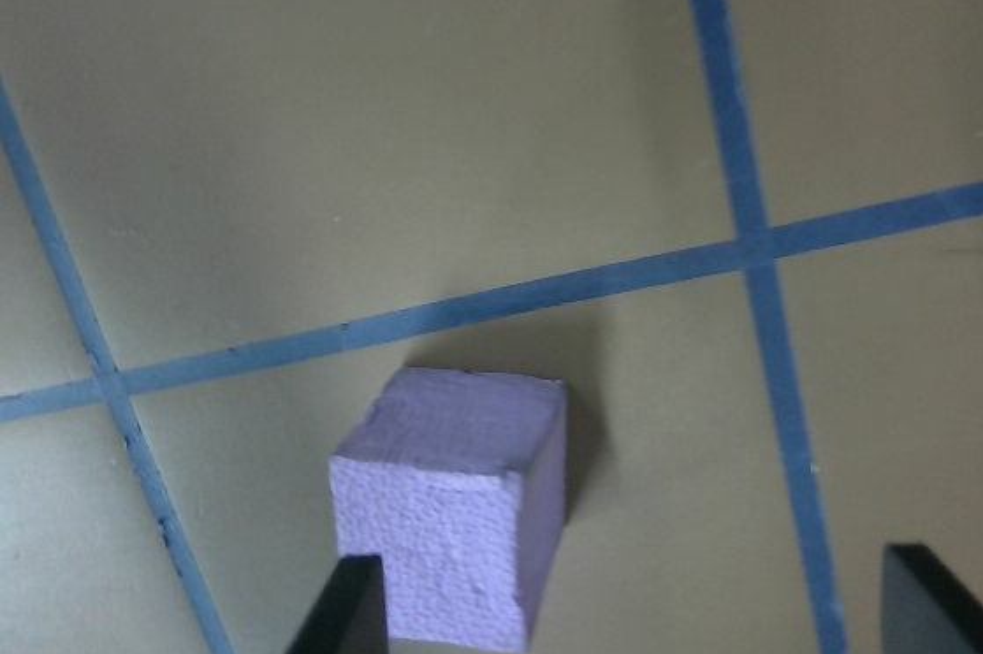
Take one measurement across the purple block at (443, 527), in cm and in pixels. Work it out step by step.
True span ≈ 8.3 cm
Edges: (434, 642), (456, 369)
Span in pixels = √((456 - 434)² + (642 - 369)²) = 274 px
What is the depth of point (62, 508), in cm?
31.8
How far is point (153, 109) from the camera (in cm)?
26.5
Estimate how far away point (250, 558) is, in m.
0.309
